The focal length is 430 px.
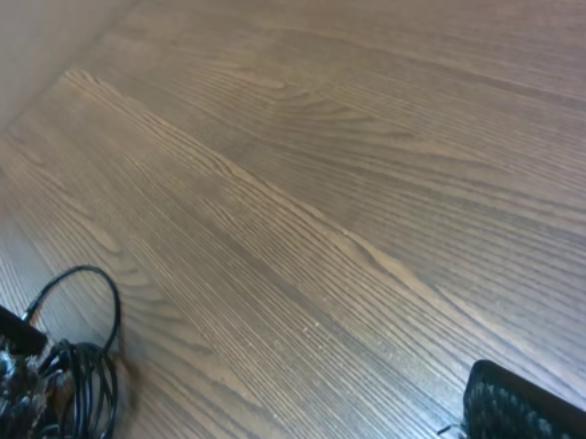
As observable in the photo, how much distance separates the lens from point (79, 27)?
30.78 inches

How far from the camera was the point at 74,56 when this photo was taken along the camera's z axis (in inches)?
31.36

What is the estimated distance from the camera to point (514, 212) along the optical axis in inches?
14.49

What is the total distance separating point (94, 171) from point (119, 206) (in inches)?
3.84

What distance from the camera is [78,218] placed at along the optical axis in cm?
55.3

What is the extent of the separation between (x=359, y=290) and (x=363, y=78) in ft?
0.853

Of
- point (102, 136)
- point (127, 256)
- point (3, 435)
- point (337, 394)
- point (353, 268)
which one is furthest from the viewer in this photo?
point (102, 136)

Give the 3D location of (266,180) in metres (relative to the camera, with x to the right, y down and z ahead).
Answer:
(-0.030, -0.042, 0.475)

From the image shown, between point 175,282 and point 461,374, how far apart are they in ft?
0.912

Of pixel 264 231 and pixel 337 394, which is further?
pixel 264 231

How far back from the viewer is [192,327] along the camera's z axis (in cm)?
41.1

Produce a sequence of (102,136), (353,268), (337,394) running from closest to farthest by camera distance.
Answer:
1. (337,394)
2. (353,268)
3. (102,136)

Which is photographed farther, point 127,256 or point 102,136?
point 102,136

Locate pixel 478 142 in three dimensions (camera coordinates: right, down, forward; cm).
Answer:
(17.0, -7.1, 41.3)

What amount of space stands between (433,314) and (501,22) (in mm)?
335

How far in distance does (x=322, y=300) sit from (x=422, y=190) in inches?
5.38

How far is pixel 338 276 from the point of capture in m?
0.389

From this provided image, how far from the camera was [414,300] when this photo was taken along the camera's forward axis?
0.357 meters

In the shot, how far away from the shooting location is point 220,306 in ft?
1.352

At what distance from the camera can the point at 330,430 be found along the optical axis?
327 mm

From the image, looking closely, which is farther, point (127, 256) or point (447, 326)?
point (127, 256)

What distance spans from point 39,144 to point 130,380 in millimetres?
476

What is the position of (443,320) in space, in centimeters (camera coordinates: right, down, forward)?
(11.5, 7.8, 34.2)
